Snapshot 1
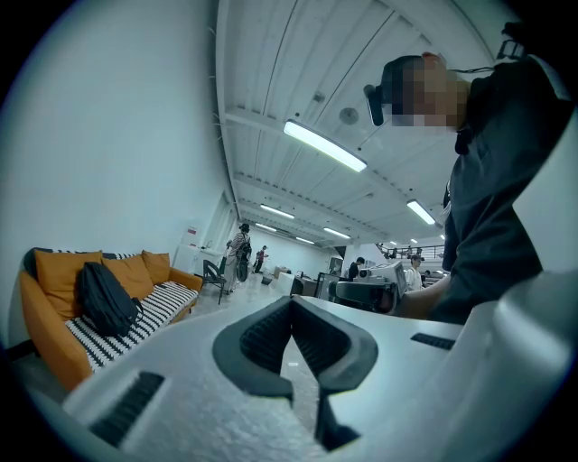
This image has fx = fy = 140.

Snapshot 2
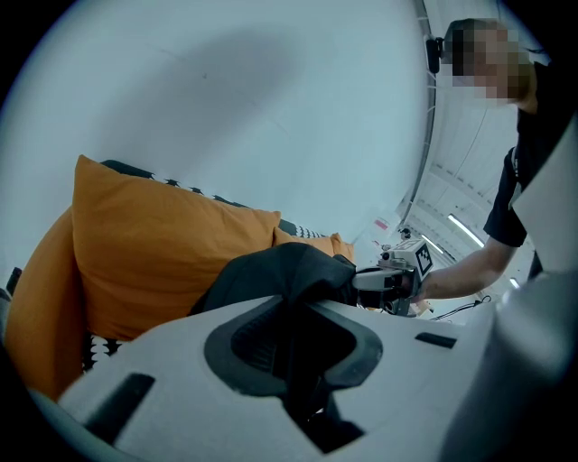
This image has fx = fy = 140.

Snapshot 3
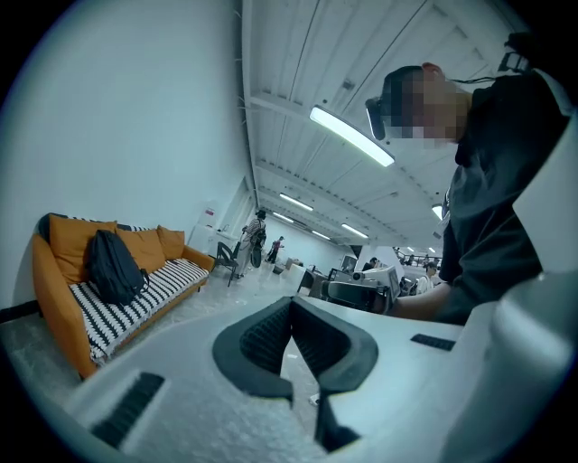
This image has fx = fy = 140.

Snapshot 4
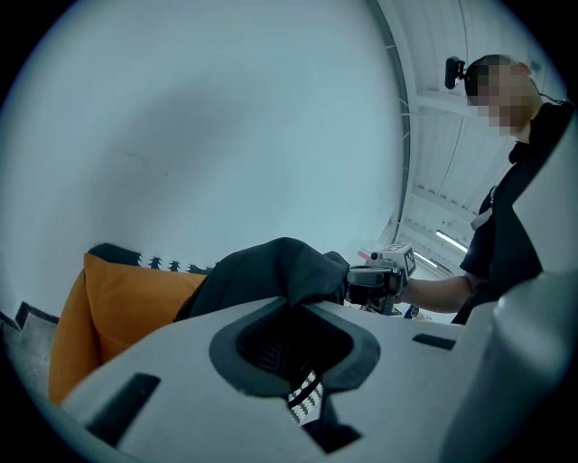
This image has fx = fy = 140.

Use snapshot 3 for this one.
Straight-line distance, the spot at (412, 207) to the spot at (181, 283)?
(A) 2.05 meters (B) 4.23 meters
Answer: (B) 4.23 meters
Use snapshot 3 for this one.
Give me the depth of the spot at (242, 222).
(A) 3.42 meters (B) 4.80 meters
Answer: (B) 4.80 meters
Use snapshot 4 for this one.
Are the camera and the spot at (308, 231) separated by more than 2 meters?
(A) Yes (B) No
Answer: (B) No
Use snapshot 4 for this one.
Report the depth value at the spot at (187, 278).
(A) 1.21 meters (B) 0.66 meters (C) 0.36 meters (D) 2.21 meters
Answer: (C) 0.36 meters
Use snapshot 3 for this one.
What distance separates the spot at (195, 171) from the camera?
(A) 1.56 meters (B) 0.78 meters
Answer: (A) 1.56 meters
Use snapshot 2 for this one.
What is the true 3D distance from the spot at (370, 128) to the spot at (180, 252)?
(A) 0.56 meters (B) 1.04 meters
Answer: (B) 1.04 meters
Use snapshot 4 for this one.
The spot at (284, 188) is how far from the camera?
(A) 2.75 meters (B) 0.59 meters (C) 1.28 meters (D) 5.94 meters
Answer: (B) 0.59 meters
